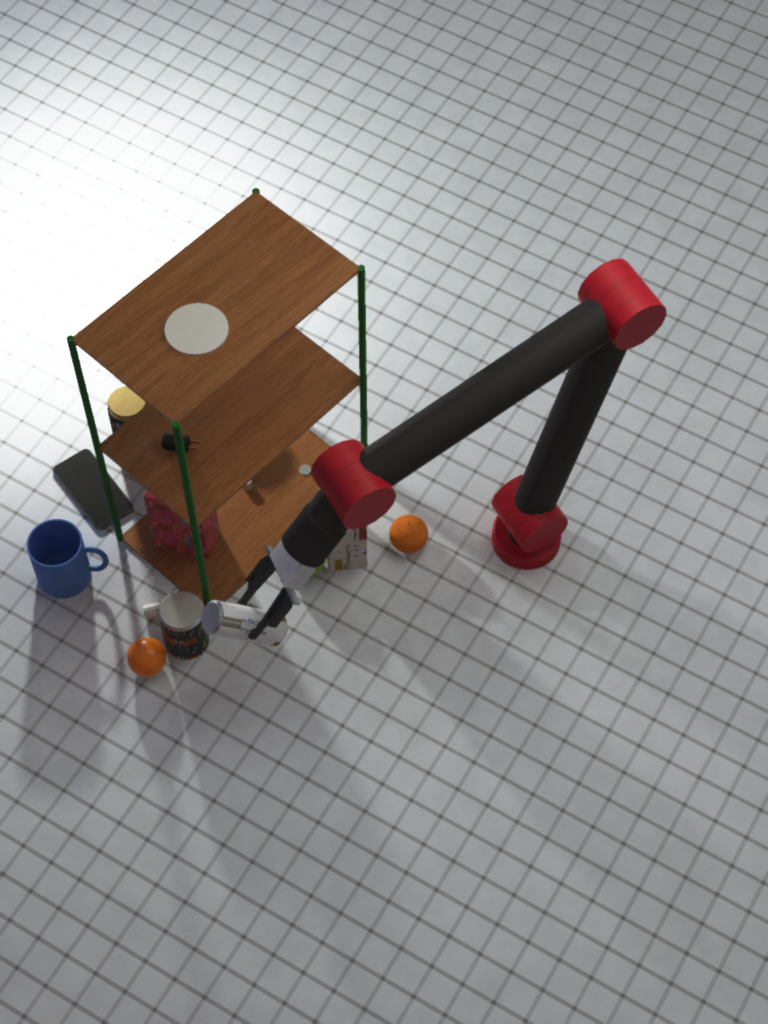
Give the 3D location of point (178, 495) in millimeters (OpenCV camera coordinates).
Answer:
(-317, -25, 2775)

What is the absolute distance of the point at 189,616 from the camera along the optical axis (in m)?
2.868

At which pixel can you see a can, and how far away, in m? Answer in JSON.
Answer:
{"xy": [240, 623], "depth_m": 2.720}

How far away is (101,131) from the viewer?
3.550 meters

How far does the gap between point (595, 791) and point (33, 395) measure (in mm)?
1224

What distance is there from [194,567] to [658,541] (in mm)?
790

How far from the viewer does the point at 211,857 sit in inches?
109.30

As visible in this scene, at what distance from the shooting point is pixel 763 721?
113.94 inches

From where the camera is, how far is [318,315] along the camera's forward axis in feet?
10.878

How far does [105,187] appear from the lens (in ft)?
11.401

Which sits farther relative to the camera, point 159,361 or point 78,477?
point 78,477

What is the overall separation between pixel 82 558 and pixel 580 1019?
1.078m

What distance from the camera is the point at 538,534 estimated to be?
295.1 cm

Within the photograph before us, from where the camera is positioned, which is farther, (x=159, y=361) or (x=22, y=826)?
(x=22, y=826)

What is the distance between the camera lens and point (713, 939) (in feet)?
8.889

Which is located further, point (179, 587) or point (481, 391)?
point (179, 587)

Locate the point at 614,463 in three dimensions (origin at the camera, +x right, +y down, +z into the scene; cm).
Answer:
(40.3, -8.5, 314.8)

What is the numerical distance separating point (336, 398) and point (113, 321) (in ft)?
1.401
